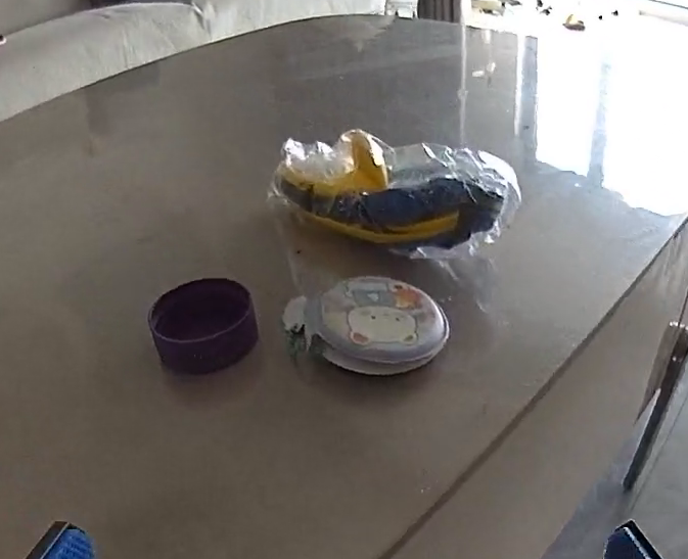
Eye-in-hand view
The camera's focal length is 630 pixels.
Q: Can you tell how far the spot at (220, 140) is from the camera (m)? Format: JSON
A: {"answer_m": 0.488}
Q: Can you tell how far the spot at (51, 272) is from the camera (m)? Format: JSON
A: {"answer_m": 0.340}
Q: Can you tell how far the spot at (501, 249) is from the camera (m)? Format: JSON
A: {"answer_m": 0.319}
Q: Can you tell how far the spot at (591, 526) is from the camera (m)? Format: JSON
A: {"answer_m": 0.621}
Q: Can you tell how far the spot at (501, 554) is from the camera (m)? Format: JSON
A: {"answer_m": 0.299}
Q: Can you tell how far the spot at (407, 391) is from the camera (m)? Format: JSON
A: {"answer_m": 0.238}
